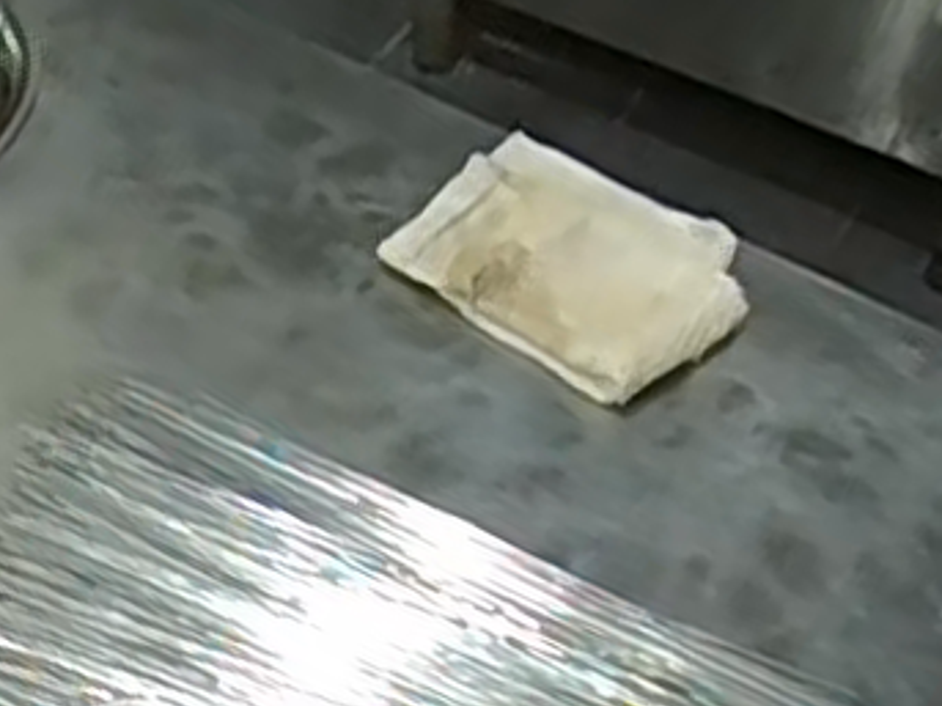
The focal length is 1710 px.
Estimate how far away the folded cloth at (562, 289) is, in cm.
85.8
